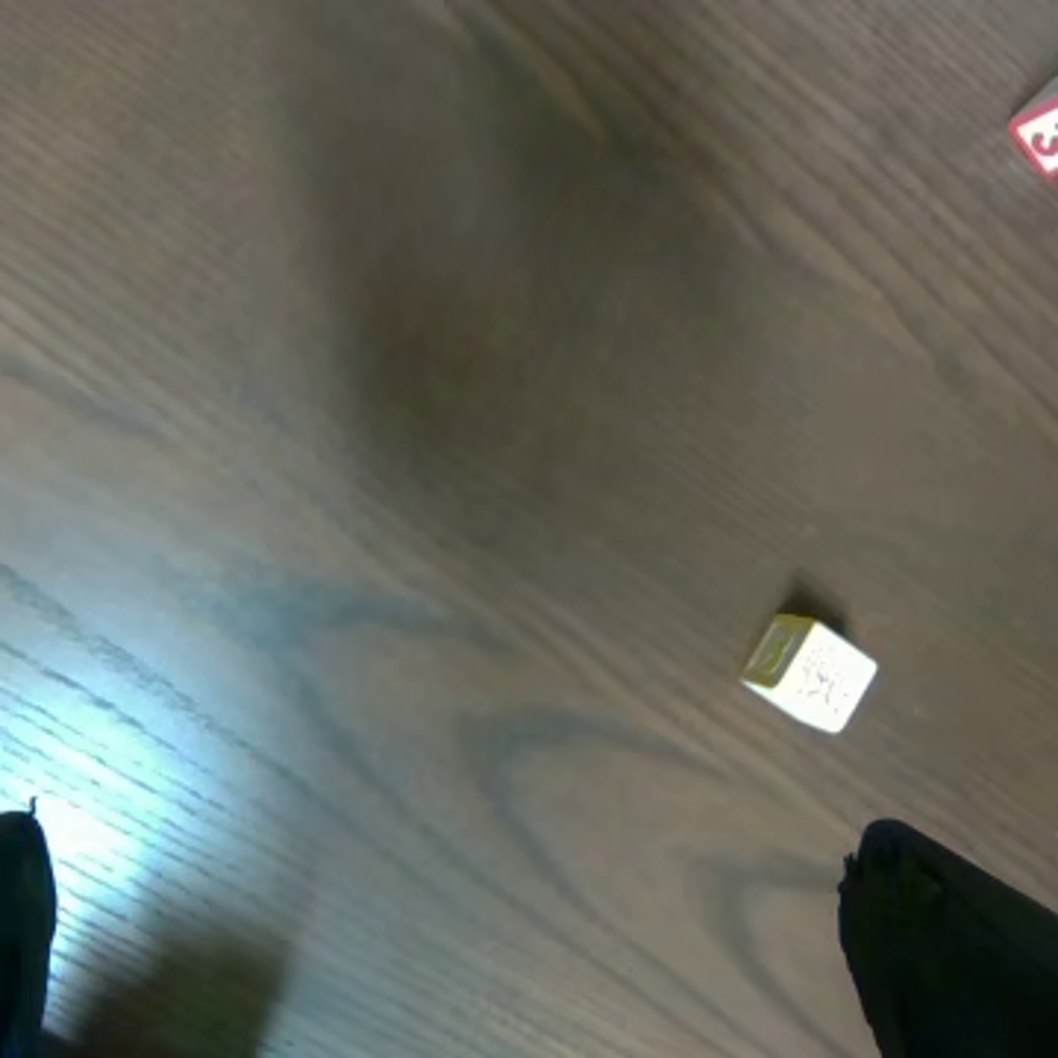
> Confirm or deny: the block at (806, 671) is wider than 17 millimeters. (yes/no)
Yes
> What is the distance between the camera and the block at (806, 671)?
I'd say 0.340 meters.
